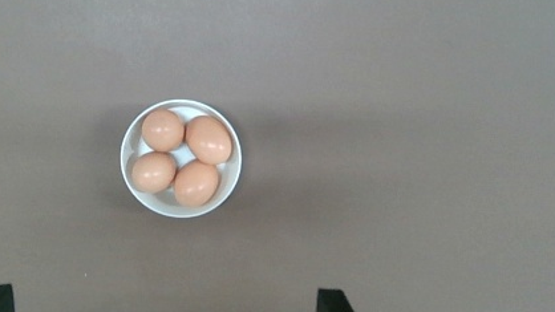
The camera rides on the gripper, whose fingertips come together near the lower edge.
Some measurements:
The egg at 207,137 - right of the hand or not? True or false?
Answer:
True.
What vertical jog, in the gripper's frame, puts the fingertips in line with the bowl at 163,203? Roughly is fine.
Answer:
Down by 0.07 m.
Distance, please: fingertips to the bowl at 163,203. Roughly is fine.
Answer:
About 0.36 m.
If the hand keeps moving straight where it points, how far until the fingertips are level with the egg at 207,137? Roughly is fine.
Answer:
About 0.34 m.
